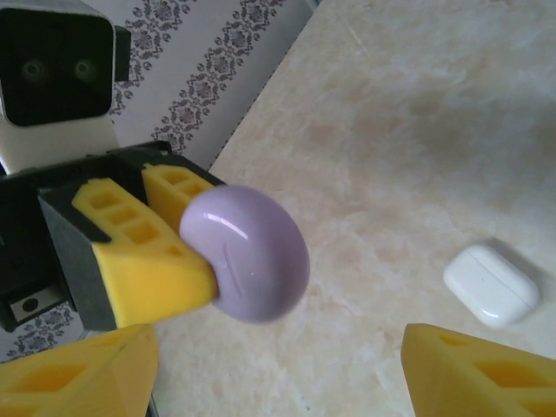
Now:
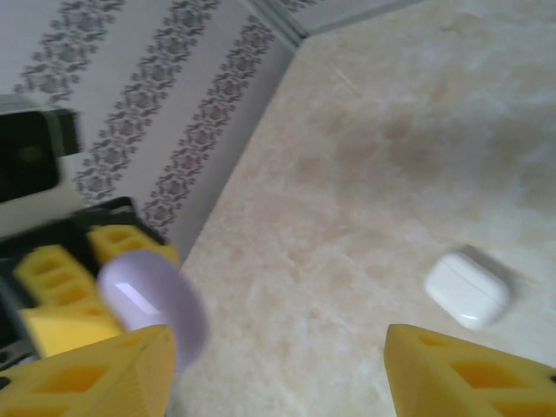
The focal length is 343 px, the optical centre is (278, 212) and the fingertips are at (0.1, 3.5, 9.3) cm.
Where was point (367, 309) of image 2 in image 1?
[375, 293]
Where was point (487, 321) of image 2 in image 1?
[510, 320]
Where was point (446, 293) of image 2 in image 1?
[468, 286]
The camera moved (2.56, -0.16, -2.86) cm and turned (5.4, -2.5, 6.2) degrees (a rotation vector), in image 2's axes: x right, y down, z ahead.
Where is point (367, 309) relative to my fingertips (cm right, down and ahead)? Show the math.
In image 1: (375, 293)
Lens distortion: small
Without the rotation = (375, 293) rotated by (-5.4, 2.5, -6.2) degrees = (404, 317)
Parallax in x = 404 - 367 = 37 px
Pixels from centre = 404 - 278 = 126 px
Depth = (focal length * move right - pixels from centre * move ahead) / parallax = (343 * 2.56 - 126 * (-2.86)) / 37 = (878.08 - (-360.36)) / 37 = 1238.44 / 37 = 33.5 cm
Right of the camera: about 8.8 cm
Down from the camera: about 9.6 cm
Offset = (right, down, depth) - fingertips = (8.8, 9.6, 33.5) - (0.1, 3.5, 9.3) = (8.7, 6.1, 24.2) cm
Between the fingers? no
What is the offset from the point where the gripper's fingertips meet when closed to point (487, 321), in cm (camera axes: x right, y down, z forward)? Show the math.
In image 1: (510, 320)
Lens distortion: small
Without the rotation = (510, 320) rotated by (-5.4, 2.5, -6.2) degrees = (553, 332)
Parallax in x = 553 - 487 = 66 px
Pixels from centre = 553 - 278 = 275 px
Depth = (focal length * move right - pixels from centre * move ahead) / parallax = (343 * 2.56 - 275 * (-2.86)) / 66 = (878.08 - (-786.5)) / 66 = 1664.58 / 66 = 25.2 cm
Right of the camera: about 15.6 cm
Down from the camera: about 8.1 cm
Offset = (right, down, depth) - fingertips = (15.6, 8.1, 25.2) - (0.1, 3.5, 9.3) = (15.5, 4.6, 15.9) cm
Between the fingers? no
